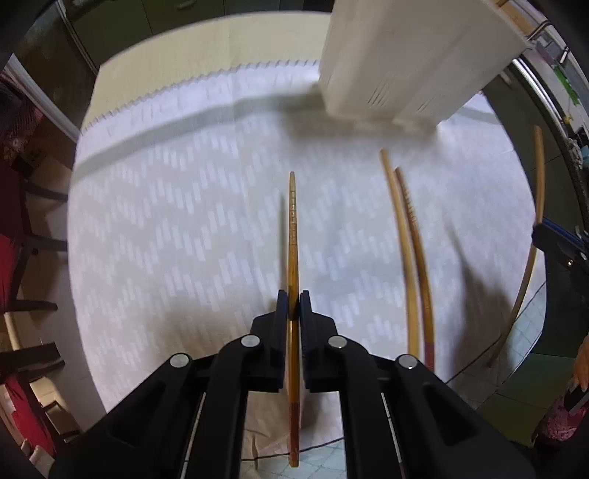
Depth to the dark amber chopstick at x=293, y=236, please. 14 centimetres
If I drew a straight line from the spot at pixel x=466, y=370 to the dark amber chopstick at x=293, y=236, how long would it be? 22 centimetres
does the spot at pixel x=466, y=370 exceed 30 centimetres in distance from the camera no
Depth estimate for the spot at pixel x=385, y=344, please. 15 centimetres
